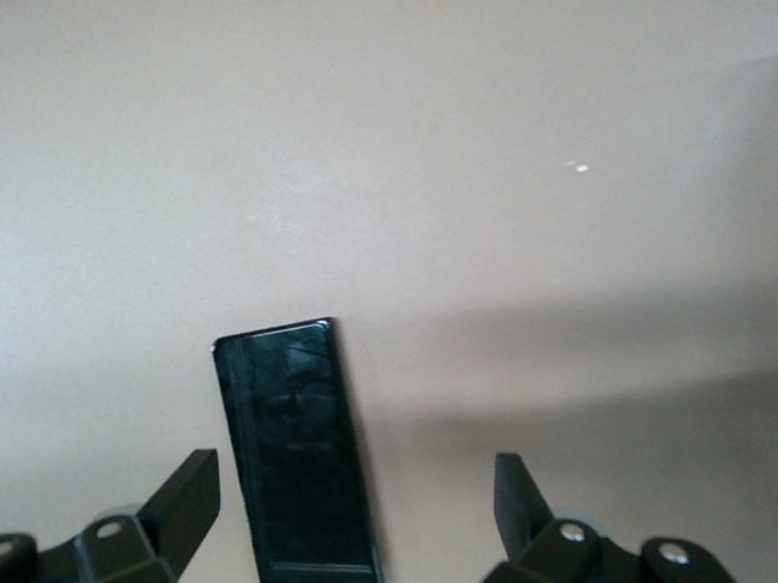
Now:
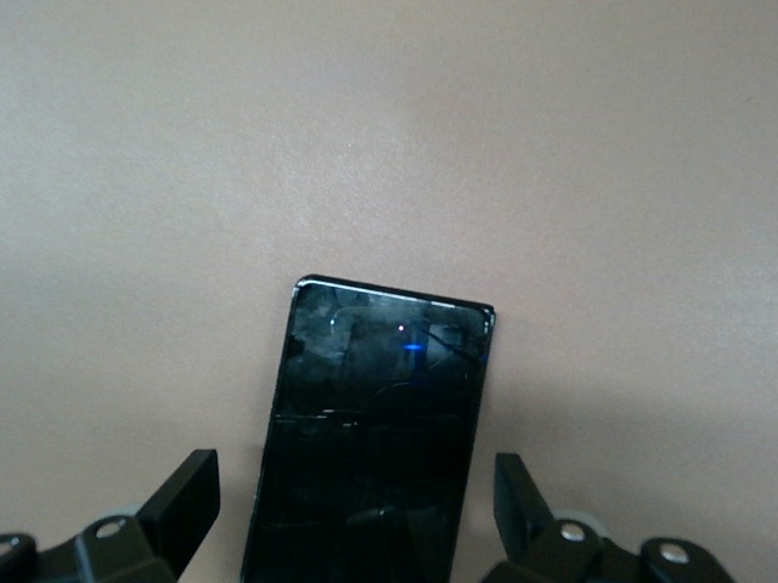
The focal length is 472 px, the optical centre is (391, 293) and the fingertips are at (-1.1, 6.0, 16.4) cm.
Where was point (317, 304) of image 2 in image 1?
[226, 354]
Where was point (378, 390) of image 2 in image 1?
[280, 392]
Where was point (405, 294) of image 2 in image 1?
[271, 330]
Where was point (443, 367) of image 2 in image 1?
[310, 366]
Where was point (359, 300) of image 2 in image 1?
[248, 343]
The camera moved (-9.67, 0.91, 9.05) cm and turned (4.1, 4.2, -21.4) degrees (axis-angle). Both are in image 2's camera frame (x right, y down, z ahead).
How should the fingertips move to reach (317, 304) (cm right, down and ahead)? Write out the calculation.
Same point in image 1: (226, 354)
Lens distortion: small
With the camera's turn undone = (226, 354) rotated by (-4.1, -4.2, 21.4) degrees = (168, 317)
Disparity in x = 168 - 317 = -149 px
Pixels from centre = 168 - 391 = -223 px
Depth = (focal length · move right - pixels from centre · move ahead) / disparity = (472 · (-9.67) - (-223) · 9.05) / (-149) = (-4564.24 - (-2018.15)) / (-149) = -2546.09 / (-149) = 17.1 cm
Right of the camera = (x - centre x) · depth / focal length = (317 - 391) · 17.1 / 472 = -2.7 cm
Down from the camera = (y - centre y) · depth / focal length = (304 - 293) · 17.1 / 472 = 0.4 cm
Offset = (right, down, depth) - fingertips = (-2.7, 0.4, 17.1) - (-1.1, 6.0, 16.4) = (-1.6, -5.6, 0.7) cm
Would the fingertips close on that exact spot? no
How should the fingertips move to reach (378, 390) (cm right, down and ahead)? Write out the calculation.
Same point in image 1: (280, 392)
Lens distortion: small
With the camera's turn undone = (280, 392) rotated by (-4.1, -4.2, 21.4) degrees = (205, 374)
Disparity in x = 205 - 378 = -173 px
Pixels from centre = 205 - 391 = -186 px
Depth = (focal length · move right - pixels from centre · move ahead) / disparity = (472 · (-9.67) - (-186) · 9.05) / (-173) = (-4564.24 - (-1683.3)) / (-173) = -2880.94 / (-173) = 16.7 cm
Right of the camera = (x - centre x) · depth / focal length = (378 - 391) · 16.7 / 472 = -0.5 cm
Down from the camera = (y - centre y) · depth / focal length = (390 - 293) · 16.7 / 472 = 3.4 cm
Offset = (right, down, depth) - fingertips = (-0.5, 3.4, 16.7) - (-1.1, 6.0, 16.4) = (0.6, -2.6, 0.3) cm
Would the fingertips close on that exact spot? no
